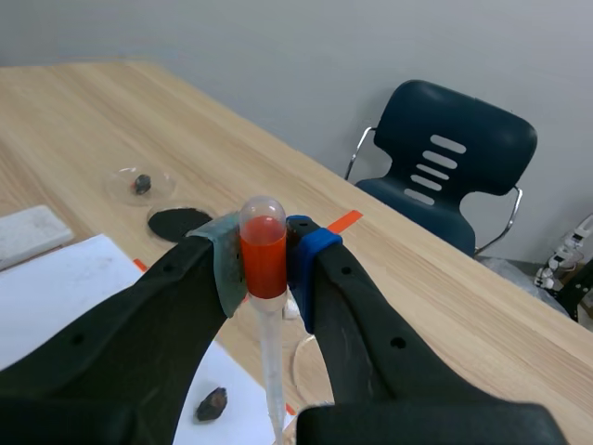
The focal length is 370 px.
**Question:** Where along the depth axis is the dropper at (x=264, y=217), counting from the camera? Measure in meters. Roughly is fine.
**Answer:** roughly 0.09 m

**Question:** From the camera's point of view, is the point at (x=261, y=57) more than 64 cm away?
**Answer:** yes

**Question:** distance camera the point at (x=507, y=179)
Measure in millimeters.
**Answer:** roughly 1067 mm

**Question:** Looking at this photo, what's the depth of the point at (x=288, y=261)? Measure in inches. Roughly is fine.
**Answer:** roughly 4 in

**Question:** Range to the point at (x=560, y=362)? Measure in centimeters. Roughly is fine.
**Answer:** roughly 45 cm

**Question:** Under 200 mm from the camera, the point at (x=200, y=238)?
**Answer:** yes

